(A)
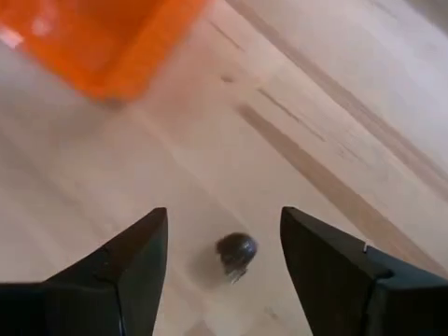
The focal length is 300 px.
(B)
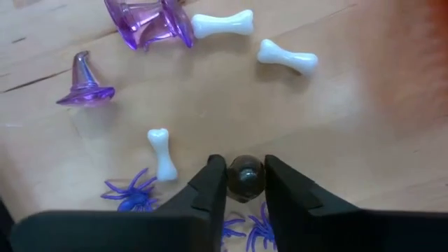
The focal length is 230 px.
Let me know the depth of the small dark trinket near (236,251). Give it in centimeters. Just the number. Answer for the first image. 16.5
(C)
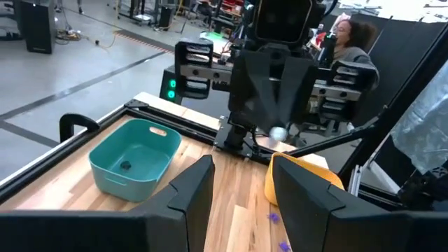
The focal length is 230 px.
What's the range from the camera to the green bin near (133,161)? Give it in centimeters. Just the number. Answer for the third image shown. 56.6
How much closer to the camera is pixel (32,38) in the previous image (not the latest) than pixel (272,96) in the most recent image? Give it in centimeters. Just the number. 8.3
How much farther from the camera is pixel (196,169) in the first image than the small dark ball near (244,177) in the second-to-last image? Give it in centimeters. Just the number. 7.4
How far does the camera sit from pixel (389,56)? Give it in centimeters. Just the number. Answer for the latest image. 310.5
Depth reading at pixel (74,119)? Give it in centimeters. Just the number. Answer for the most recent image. 58.6
